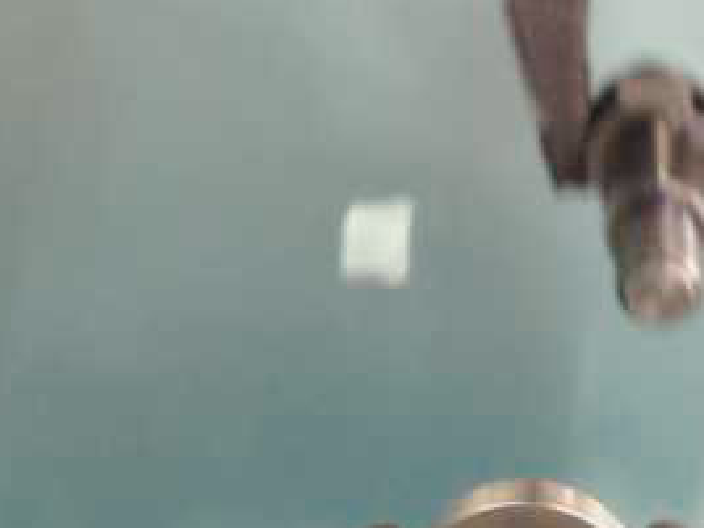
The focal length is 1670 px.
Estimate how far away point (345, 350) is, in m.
0.294
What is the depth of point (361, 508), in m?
0.280
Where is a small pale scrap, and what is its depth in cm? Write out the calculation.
Position in the image: (374, 224)
Edges: (342, 241), (411, 241)
Span in pixels = 411 - 342 = 69 px
True span ≈ 1.2 cm
Distance from the camera = focal length · true span / span in pixels = 1670 · 1.2 / 69 = 29.0 cm
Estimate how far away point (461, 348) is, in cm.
29.8
